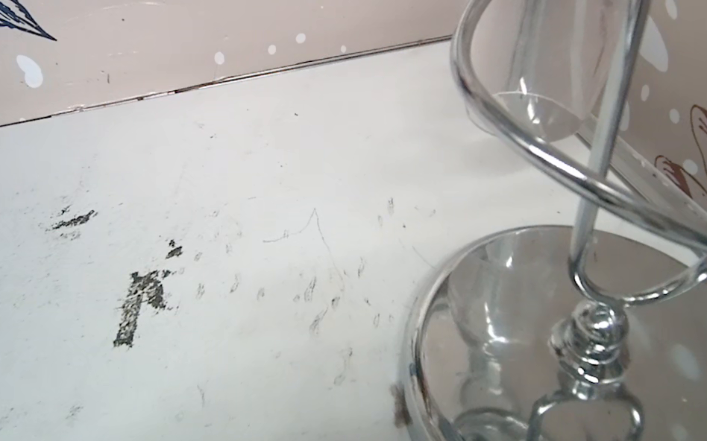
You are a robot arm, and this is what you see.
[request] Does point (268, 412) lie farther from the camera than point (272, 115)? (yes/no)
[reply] no
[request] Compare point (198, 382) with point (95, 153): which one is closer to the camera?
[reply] point (198, 382)
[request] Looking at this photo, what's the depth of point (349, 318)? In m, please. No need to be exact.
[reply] 0.25 m
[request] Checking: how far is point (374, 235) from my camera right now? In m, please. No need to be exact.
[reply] 0.29 m
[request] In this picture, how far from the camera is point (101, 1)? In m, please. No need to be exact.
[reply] 0.42 m
